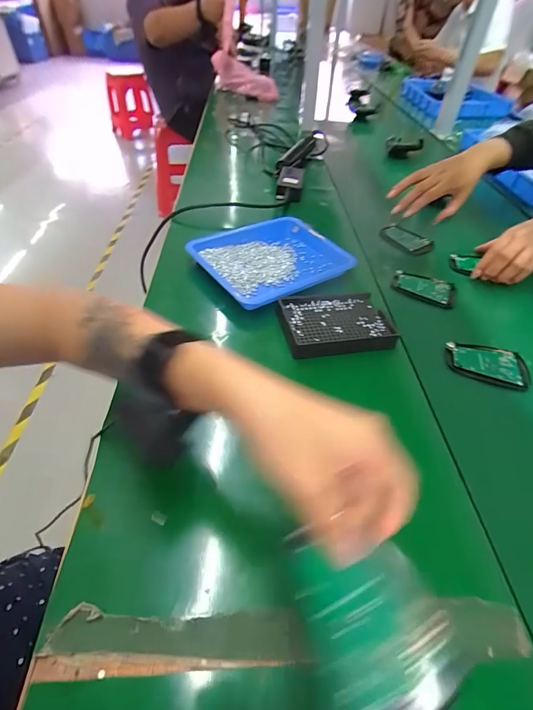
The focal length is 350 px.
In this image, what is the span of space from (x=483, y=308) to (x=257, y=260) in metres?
0.405

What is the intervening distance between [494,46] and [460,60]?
86.2cm

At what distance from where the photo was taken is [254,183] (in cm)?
78.7

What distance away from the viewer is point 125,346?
0.252 m

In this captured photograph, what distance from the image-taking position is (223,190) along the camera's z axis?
33.55 inches

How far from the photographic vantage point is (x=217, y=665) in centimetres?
22.9

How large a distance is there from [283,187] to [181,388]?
24.58 inches

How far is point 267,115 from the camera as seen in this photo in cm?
136.4

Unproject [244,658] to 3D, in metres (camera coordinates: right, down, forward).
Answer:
(-0.015, 0.203, 0.234)

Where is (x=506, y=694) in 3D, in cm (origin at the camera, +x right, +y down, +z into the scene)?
(20.6, 29.1, 30.1)

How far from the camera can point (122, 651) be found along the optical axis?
0.753 feet

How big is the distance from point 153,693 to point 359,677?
0.254m

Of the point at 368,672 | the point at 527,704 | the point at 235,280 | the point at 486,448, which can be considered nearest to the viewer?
the point at 368,672

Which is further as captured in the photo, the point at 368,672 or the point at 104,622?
the point at 104,622

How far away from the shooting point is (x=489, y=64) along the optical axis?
1740 millimetres

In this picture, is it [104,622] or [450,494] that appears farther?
[450,494]

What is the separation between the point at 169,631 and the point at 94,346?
207 mm

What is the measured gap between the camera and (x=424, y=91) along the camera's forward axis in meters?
1.515

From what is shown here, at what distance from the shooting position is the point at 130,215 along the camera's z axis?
2423 millimetres

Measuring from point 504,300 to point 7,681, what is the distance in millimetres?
788

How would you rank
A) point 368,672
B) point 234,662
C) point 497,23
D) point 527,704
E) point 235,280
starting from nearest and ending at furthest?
point 368,672
point 234,662
point 527,704
point 235,280
point 497,23

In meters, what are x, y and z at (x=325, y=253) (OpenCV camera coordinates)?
(0.097, -0.167, 0.579)

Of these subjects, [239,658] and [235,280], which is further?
[235,280]
